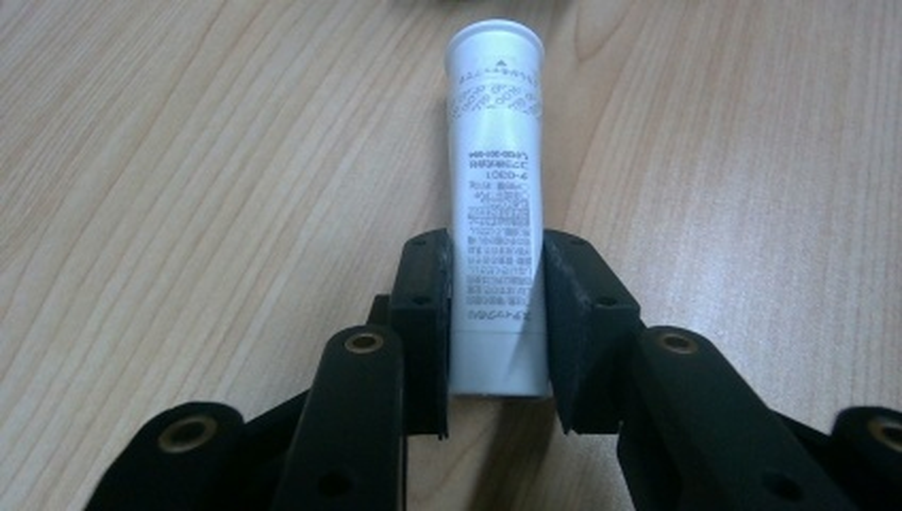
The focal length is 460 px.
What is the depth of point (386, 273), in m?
0.118
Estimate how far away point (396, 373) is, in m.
0.065
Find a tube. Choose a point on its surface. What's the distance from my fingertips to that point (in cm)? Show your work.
Where the fingertips would meet: pixel (490, 286), depth ≈ 11.4 cm
Tube: pixel (496, 201), depth ≈ 9.2 cm
Forward = object depth − fingertip depth = 9.2 − 11.4 = -2.2 cm
Right of the fingertips ≈ -0.1 cm
Down from the fingertips ≈ -1.8 cm
Straight-line distance = √(forward² + right² + down²) = √((-2.2)² + (-0.1)² + (-1.8)²) = 2.8 cm
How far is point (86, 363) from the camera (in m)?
0.116
